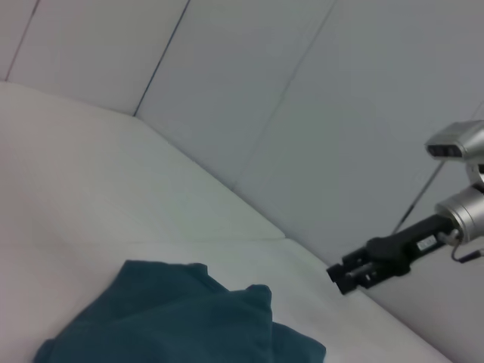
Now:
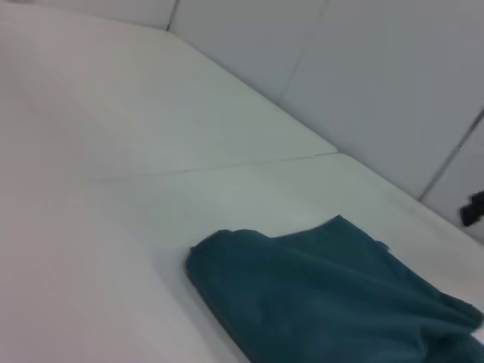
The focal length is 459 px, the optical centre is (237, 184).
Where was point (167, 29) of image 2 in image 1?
[134, 115]
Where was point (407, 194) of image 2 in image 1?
hidden
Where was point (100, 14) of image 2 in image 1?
[71, 97]
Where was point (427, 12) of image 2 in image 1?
[363, 119]
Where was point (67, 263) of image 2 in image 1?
[10, 319]
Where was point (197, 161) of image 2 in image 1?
[148, 235]
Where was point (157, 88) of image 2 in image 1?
[118, 166]
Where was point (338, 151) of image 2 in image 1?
[285, 236]
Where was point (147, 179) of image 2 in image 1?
[98, 248]
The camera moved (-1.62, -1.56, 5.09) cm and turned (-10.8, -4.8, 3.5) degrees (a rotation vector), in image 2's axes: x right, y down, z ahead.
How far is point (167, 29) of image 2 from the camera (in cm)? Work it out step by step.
Same point in image 1: (134, 115)
Lens distortion: small
With the camera's turn undone = (134, 115) rotated by (10.8, 4.8, -3.5) degrees = (163, 30)
Parallax in x = 163 - 167 = -4 px, too small to triangulate
Depth by eye ~ 119.2 cm
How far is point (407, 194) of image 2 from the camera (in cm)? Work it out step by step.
Same point in image 1: hidden, so can't triangulate
Depth by eye ~ 87.6 cm
